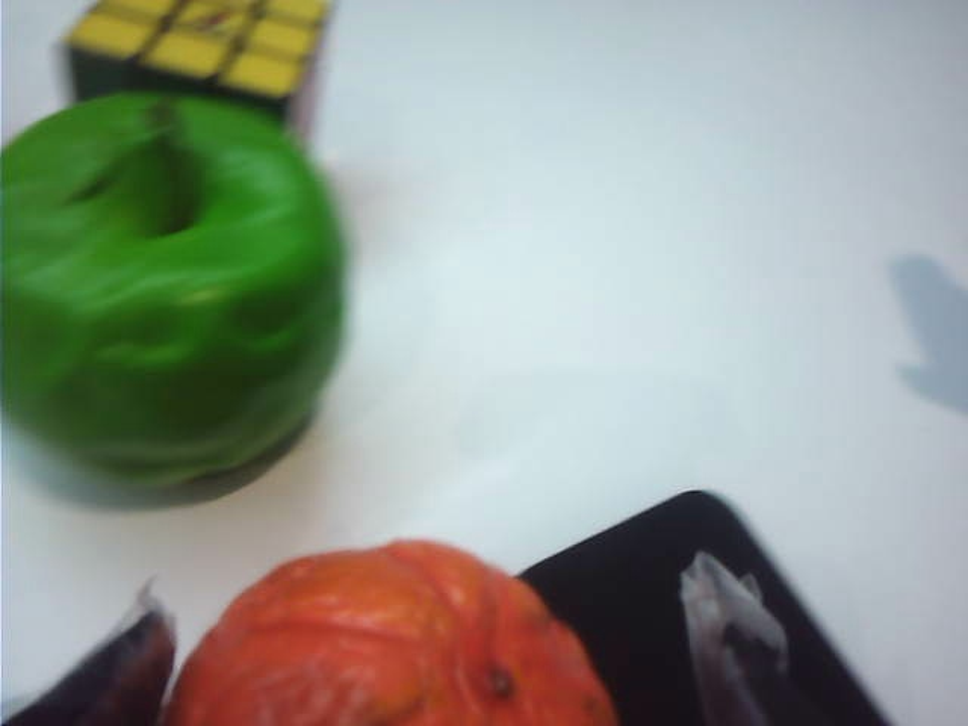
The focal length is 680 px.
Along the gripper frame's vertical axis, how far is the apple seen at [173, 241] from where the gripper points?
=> Up by 3.7 cm.
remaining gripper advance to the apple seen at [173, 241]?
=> 5.8 cm.
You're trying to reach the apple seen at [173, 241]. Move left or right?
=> Left.
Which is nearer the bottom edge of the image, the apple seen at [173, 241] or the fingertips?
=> The fingertips.
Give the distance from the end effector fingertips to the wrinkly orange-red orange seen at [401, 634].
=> 1.0 cm.
